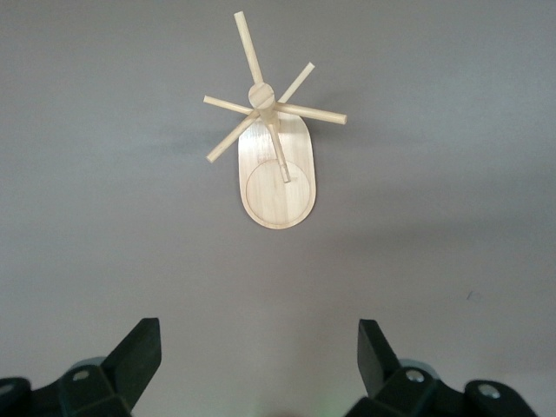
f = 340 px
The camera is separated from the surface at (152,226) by 0.643 m.
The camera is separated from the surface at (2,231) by 0.649 m.
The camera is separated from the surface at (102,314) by 0.673 m.
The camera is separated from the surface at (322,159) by 0.617 m.
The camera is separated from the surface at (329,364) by 0.681 m.
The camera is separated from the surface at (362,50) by 0.588 m.
